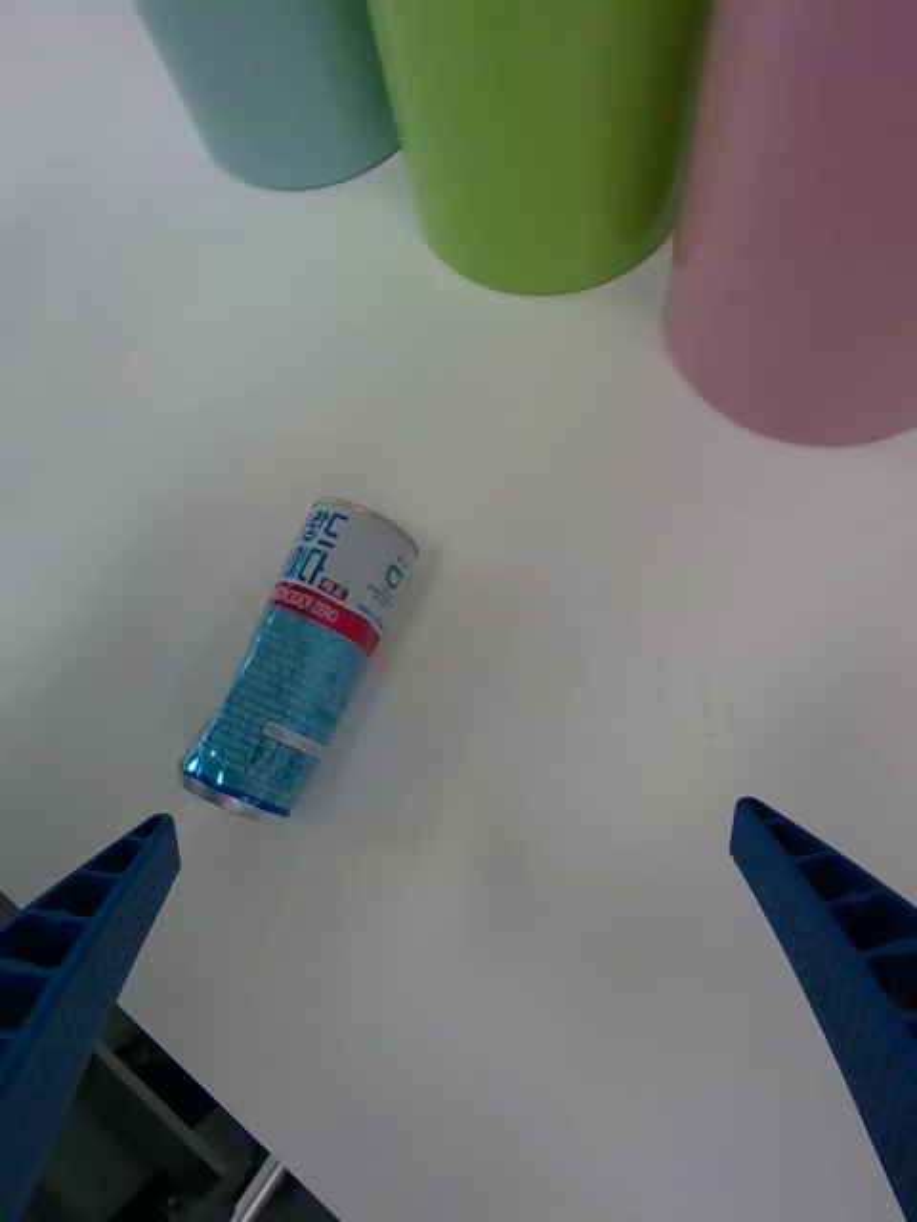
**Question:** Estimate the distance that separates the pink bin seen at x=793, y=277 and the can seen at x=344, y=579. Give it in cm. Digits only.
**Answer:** 20.3

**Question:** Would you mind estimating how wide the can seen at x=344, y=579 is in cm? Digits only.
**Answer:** 4.6

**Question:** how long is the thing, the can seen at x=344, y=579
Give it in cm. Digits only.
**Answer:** 13.2

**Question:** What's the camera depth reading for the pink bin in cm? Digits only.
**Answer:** 27.2

